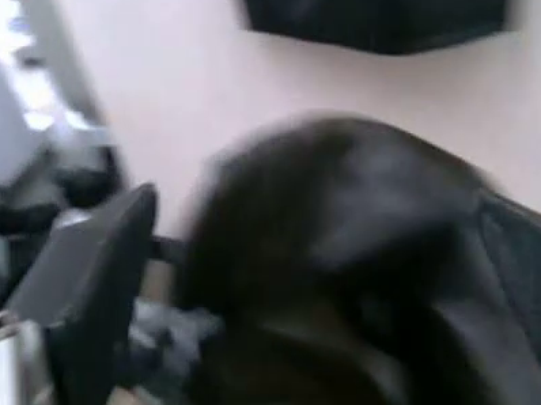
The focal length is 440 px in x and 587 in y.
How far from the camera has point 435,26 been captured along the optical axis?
1.239ft

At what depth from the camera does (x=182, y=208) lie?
2.803 feet

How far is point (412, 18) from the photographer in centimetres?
37.7

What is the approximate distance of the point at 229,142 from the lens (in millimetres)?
686
